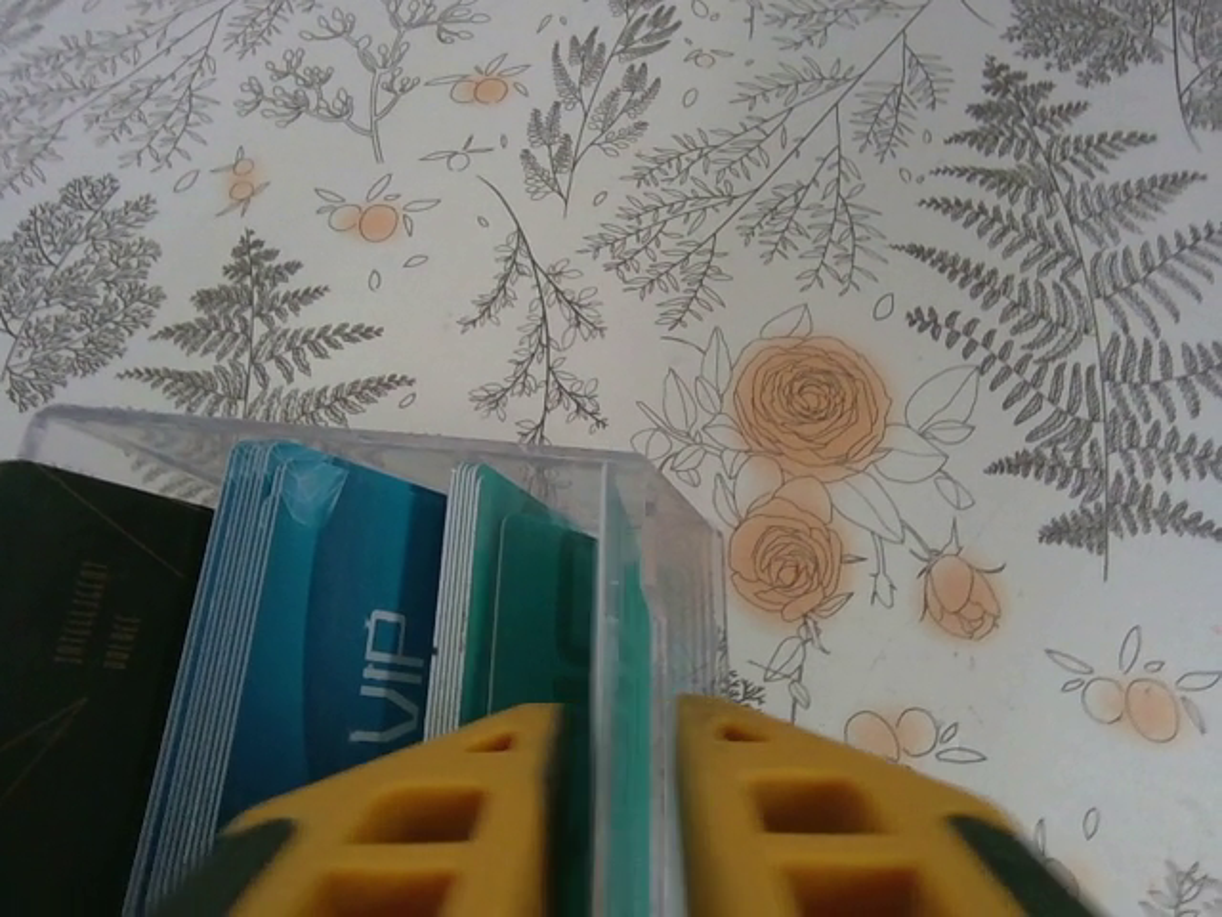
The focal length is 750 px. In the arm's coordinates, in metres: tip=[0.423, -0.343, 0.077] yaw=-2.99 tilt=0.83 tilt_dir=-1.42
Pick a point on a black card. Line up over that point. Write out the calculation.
Black card: pixel (86, 650)
Going straight down, the gripper lands at: (621, 746)
Offset right in the picture ≈ -0.076 m
Offset up in the picture ≈ 0.013 m
Picture right, in the arm's axes = (cos(yaw), sin(yaw)) = (cos(-2.99), sin(-2.99)) = (-0.989, -0.151)
Picture up, in the arm's axes = (-sin(yaw), cos(yaw)) = (0.151, -0.989)
Move = offset right × picture right + offset up × picture up = -0.076 × (-0.989, -0.151) + 0.013 × (0.151, -0.989) = (0.077, -0.001) m
New position = tip + move = (0.423, -0.343) + (0.077, -0.001) = (0.500, -0.344) m
Distance to move = √(0.077² + (-0.001)²) = 0.077 m
Lined up already (within 0.02 m)? 0.077 ≥ 0.02, so no
